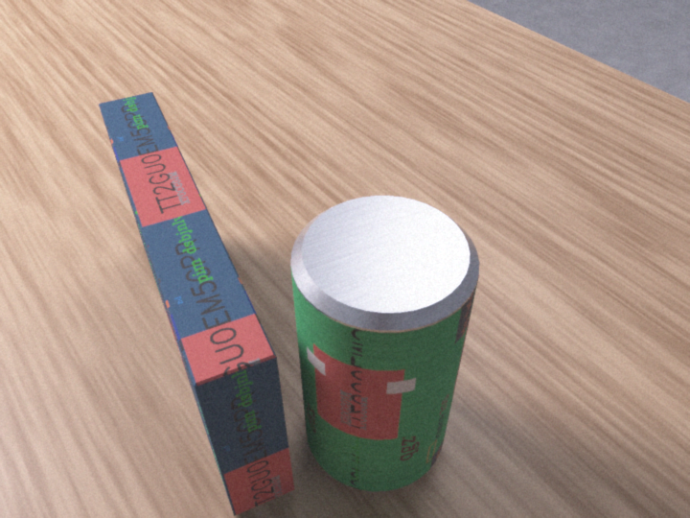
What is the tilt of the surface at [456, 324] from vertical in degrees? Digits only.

0

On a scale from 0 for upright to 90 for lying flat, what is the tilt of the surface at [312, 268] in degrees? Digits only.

90

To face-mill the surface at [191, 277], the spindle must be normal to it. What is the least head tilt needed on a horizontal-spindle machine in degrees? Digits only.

90

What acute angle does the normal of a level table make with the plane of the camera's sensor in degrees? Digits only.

45

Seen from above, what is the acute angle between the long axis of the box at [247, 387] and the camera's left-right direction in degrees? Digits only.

65

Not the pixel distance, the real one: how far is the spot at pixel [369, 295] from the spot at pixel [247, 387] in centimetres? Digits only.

5

